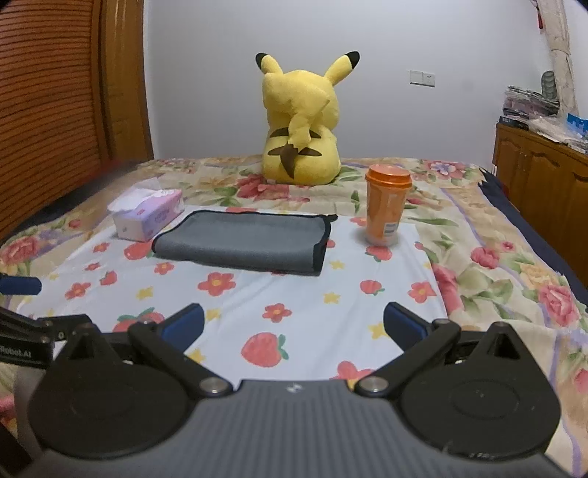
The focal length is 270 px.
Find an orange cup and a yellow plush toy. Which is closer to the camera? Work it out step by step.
Orange cup: pixel (388, 183), depth ≈ 41.2 cm
Yellow plush toy: pixel (301, 103), depth ≈ 67.0 cm
Depths: 41.2 < 67.0
Closer: orange cup
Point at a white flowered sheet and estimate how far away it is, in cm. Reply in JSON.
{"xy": [270, 325], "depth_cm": 32.0}
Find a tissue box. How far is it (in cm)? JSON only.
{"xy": [156, 208], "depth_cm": 51.2}
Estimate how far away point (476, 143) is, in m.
1.492
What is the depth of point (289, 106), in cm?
68.4
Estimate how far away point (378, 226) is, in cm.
46.2
